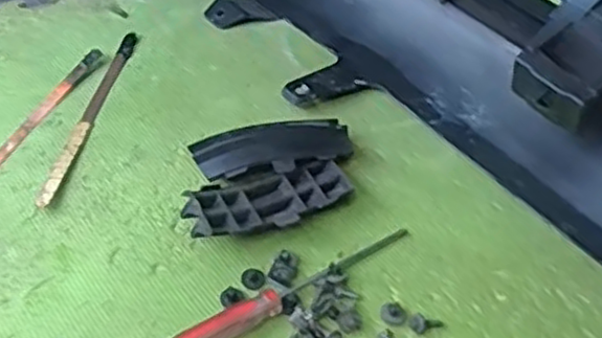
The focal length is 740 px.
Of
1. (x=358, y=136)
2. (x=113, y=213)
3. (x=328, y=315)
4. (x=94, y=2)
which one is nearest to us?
(x=328, y=315)

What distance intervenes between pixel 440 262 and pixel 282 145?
0.567ft

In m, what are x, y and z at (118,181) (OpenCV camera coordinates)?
(-0.167, 0.011, 0.665)

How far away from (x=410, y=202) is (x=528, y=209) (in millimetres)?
104

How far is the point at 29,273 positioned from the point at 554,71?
461 mm

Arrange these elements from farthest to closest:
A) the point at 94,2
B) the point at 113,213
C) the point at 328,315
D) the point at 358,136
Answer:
1. the point at 94,2
2. the point at 358,136
3. the point at 113,213
4. the point at 328,315

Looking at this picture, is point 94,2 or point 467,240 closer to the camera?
point 467,240

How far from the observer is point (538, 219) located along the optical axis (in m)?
0.669

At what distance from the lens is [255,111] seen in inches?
28.70

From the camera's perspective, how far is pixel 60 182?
654mm

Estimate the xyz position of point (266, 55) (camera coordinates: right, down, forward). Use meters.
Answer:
(-0.037, -0.119, 0.780)

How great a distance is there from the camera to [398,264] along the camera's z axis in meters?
0.631

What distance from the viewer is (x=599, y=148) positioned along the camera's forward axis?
2.336 feet

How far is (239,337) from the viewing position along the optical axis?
577 millimetres

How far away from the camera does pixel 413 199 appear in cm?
68.9

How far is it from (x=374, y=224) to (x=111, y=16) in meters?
0.386

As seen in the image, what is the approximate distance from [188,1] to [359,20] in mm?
195

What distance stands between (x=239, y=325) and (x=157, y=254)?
0.352ft

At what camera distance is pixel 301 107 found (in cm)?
73.4

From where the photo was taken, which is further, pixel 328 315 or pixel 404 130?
pixel 404 130

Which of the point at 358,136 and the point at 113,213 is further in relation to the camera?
the point at 358,136

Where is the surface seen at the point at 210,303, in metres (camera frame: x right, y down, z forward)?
(-0.073, 0.110, 0.594)

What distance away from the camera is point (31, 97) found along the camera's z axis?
2.335 ft
